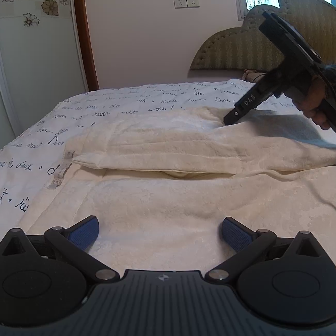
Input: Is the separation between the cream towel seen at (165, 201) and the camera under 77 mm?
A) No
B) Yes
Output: A) No
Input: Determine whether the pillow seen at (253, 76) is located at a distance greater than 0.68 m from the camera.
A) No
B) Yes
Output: B) Yes
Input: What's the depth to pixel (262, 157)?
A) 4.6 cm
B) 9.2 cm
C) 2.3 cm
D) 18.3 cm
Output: D) 18.3 cm
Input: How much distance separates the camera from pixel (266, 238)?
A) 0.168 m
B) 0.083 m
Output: B) 0.083 m
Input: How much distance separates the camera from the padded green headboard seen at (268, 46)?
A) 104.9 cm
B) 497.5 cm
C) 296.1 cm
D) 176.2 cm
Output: A) 104.9 cm
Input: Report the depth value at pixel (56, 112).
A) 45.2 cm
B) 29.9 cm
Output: A) 45.2 cm
